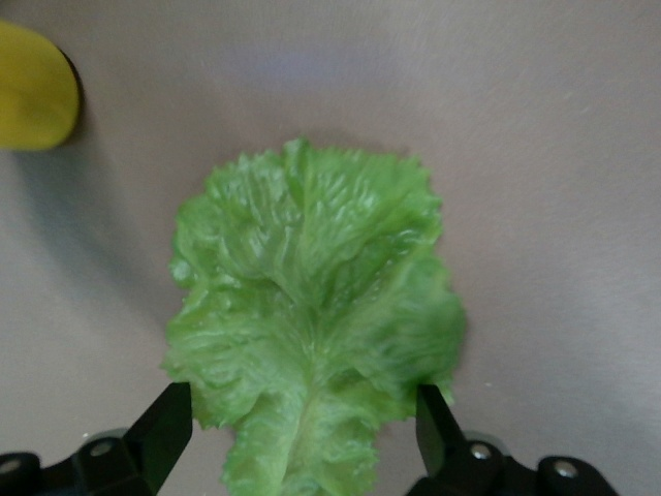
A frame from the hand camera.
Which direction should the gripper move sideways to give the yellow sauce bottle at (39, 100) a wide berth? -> Right
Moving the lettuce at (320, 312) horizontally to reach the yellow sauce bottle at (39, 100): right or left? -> Left
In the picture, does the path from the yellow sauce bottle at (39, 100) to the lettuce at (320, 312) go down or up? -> Down
